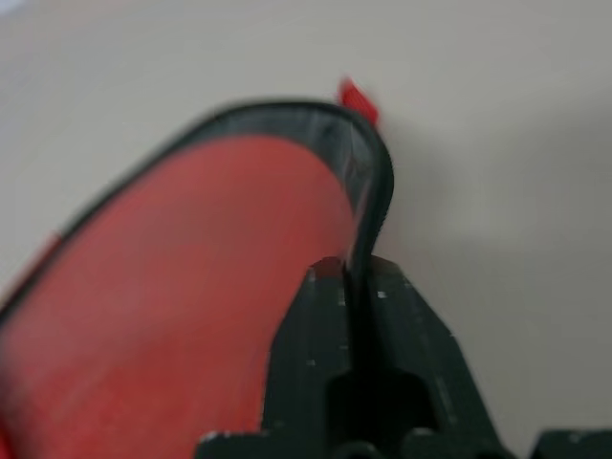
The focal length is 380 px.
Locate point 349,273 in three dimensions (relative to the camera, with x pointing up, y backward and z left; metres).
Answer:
(-0.009, -0.081, -0.010)

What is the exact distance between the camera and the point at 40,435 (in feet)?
0.447

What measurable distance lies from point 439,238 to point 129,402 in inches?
4.60

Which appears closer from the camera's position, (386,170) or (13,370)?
(386,170)

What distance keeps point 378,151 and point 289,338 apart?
69 mm

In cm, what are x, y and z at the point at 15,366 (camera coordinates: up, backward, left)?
(-6.1, -16.6, 12.7)

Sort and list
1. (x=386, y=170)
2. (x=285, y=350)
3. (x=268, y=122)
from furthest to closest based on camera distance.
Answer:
(x=268, y=122)
(x=386, y=170)
(x=285, y=350)

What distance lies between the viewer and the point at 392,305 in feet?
0.230

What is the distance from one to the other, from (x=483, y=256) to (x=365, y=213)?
0.046m

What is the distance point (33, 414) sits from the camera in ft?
0.471

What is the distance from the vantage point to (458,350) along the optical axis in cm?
6.3

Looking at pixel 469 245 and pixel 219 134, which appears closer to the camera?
pixel 469 245

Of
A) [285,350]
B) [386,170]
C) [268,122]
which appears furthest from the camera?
[268,122]

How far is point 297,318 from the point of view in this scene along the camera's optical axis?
0.228 ft

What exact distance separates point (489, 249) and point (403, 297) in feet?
0.191

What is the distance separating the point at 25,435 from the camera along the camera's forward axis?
140 millimetres

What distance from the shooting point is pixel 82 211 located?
208mm

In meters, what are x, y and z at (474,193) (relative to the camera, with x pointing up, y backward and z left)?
(0.012, -0.125, -0.058)

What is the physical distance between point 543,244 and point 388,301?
0.069 meters

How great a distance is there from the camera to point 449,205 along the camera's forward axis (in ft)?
0.413

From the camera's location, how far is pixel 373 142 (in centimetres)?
11.8

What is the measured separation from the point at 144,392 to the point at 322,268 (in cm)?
8.5
